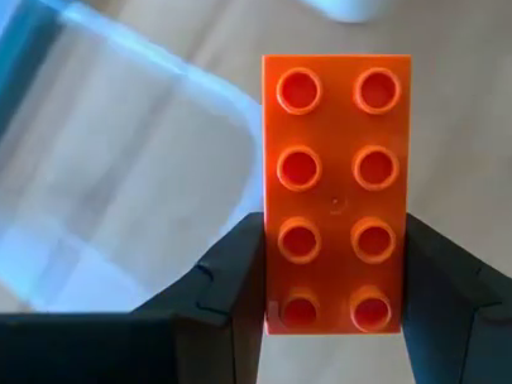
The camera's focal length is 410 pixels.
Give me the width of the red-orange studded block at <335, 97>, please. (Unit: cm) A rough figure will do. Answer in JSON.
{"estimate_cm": 3}
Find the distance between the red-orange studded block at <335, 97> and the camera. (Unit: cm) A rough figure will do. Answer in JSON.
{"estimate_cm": 9}
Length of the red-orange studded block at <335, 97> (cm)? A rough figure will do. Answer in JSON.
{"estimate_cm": 6}
